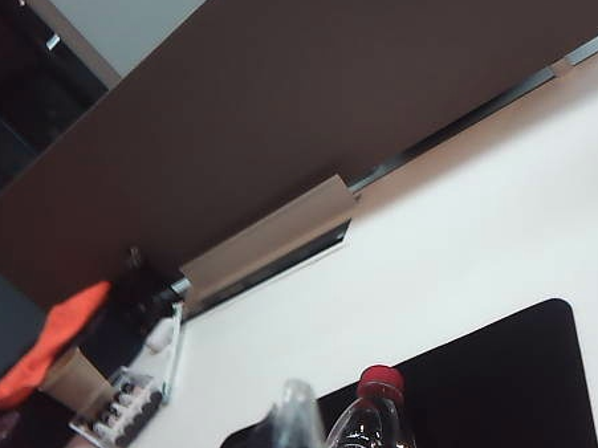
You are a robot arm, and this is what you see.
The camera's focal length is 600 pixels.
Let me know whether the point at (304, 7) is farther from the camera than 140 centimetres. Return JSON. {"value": false}
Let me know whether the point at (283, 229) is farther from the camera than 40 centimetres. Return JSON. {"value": true}
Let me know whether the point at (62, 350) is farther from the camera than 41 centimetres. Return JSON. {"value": true}
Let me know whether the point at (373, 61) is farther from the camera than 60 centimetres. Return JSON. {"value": true}
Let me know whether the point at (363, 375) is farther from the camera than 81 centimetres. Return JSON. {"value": false}
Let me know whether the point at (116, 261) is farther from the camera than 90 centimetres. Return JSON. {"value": true}
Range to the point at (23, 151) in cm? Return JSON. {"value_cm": 410.3}
